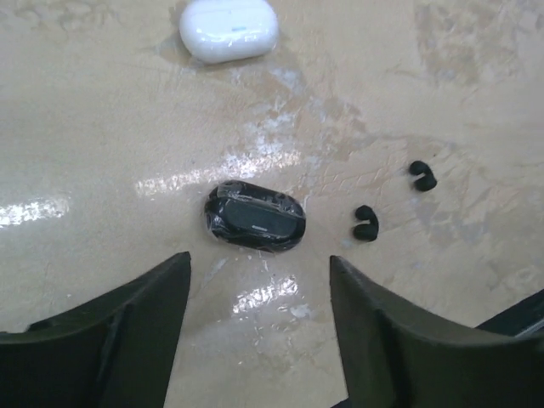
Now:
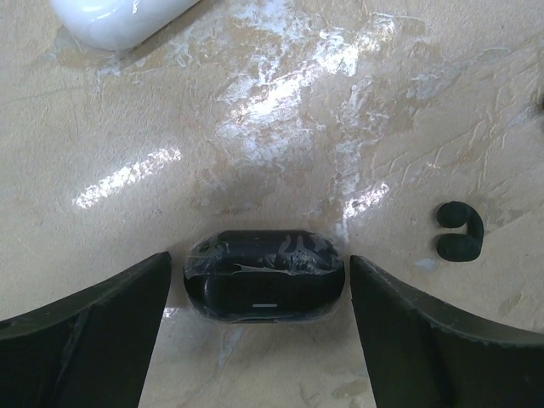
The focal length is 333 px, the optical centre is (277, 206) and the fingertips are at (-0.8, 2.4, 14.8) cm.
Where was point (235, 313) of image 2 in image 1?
[239, 229]
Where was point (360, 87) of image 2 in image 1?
[325, 130]
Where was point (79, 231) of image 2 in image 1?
[130, 158]
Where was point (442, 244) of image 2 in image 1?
[356, 230]
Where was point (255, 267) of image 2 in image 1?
[261, 200]
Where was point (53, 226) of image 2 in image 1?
[112, 149]
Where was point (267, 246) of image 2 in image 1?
[268, 192]
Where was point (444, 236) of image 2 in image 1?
[357, 226]
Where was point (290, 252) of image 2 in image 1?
[281, 198]
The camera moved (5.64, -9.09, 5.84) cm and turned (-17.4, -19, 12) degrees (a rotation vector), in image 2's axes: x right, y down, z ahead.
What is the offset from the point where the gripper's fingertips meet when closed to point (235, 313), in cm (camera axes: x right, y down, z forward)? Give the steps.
Same point in image 1: (239, 229)
Lens distortion: small
Without the rotation = (239, 229) rotated by (17.4, 19, -12) degrees = (346, 121)
Parallax in y = 121 − 313 = -192 px
Pixels from centre = 121 − 206 = -85 px
Depth = (focal length × move down − pixels from centre × move ahead) ÷ parallax = (333 × (-9.09) − (-85) × 5.84) ÷ (-192) = (-3026.97 − (-496.4)) ÷ (-192) = -2530.57 ÷ (-192) = 13.2 cm
Right of the camera = (x − centre x) × depth ÷ focal length = (235 − 277) × 13.2 ÷ 333 = -1.7 cm
Down from the camera = (y − centre y) × depth ÷ focal length = (313 − 206) × 13.2 ÷ 333 = 4.2 cm
Offset = (right, down, depth) − fingertips = (-1.7, 4.2, 13.2) − (-0.8, 2.4, 14.8) = (-0.9, 1.8, -1.6) cm
Is that point where the fingertips would close? yes
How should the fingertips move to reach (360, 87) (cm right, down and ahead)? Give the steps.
Same point in image 1: (325, 130)
Lens distortion: small
Without the rotation = (325, 130) rotated by (17.4, 19, -12) degrees = (430, -30)
Parallax in y = -30 − 87 = -117 px
Pixels from centre = -30 − 206 = -236 px
Depth = (focal length × move down − pixels from centre × move ahead) ÷ parallax = (333 × (-9.09) − (-236) × 5.84) ÷ (-117) = (-3026.97 − (-1378.24)) ÷ (-117) = -1648.73 ÷ (-117) = 14.1 cm
Right of the camera = (x − centre x) × depth ÷ focal length = (360 − 277) × 14.1 ÷ 333 = 3.5 cm
Down from the camera = (y − centre y) × depth ÷ focal length = (87 − 206) × 14.1 ÷ 333 = -5.0 cm
Offset = (right, down, depth) − fingertips = (3.5, -5.0, 14.1) − (-0.8, 2.4, 14.8) = (4.3, -7.4, -0.7) cm
Is that point where the fingertips would close? no
